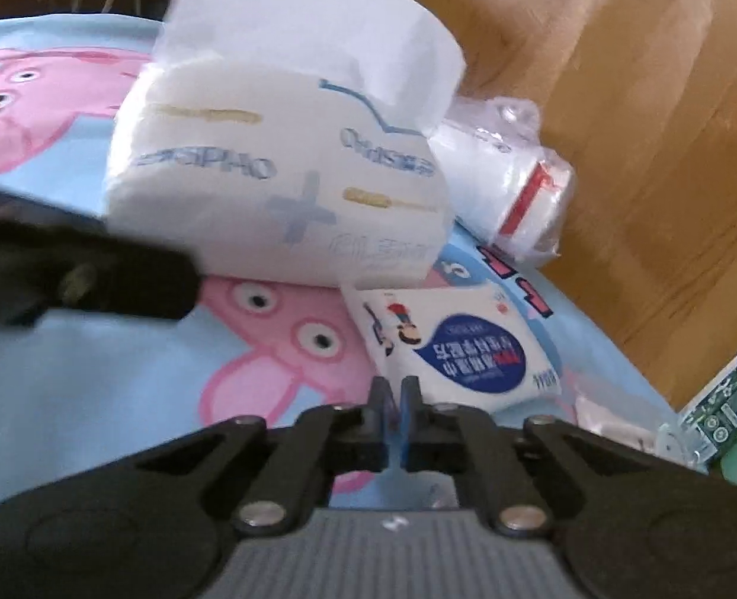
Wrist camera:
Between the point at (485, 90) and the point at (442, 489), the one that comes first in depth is the point at (442, 489).
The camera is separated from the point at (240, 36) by 0.14 meters.
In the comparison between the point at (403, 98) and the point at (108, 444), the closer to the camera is the point at (108, 444).
